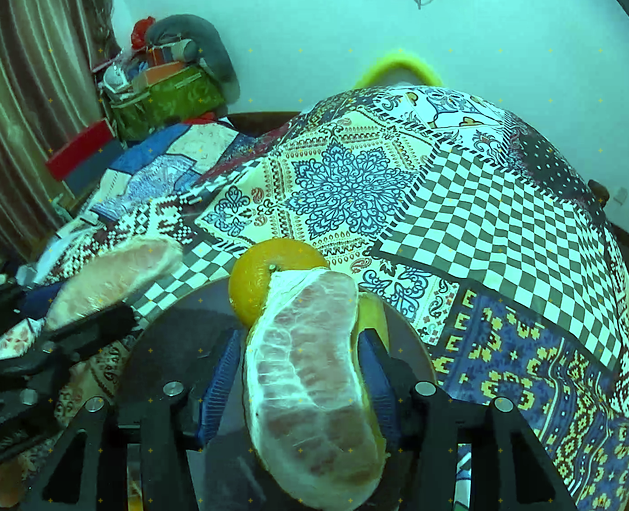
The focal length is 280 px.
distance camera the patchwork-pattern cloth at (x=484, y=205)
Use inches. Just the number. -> 9.3
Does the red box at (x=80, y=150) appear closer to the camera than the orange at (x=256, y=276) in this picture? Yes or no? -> No.
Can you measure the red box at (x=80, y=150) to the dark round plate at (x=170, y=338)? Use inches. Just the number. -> 37.5
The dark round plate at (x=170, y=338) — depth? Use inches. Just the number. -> 6.6
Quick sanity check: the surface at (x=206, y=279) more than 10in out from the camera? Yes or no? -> No.
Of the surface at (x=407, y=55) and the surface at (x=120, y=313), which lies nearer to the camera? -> surface at (x=120, y=313)
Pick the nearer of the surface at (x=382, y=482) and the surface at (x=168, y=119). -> surface at (x=382, y=482)
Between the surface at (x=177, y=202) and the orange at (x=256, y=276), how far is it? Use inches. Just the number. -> 6.4
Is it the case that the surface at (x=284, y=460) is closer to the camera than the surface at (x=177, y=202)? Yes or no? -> Yes.
